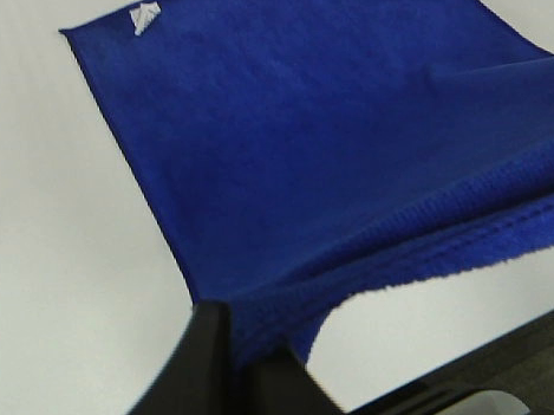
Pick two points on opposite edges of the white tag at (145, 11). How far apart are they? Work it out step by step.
Actual span ≈ 2.7 cm
Edge pixels: (133, 24), (155, 3)
Span in pixels = √((155 − 133)² + (24 − 3)²) = 30 px
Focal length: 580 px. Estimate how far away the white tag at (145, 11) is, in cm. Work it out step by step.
Depth = focal length × actual span ÷ span in pixels = 580 × 2.7 ÷ 30 = 52.2 cm
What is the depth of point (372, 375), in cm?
44.3
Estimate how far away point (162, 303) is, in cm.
43.9
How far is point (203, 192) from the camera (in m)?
0.462
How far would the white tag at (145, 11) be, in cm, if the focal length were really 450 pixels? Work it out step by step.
Depth = focal length × actual span ÷ span in pixels = 450 × 2.7 ÷ 30 = 40.5 cm
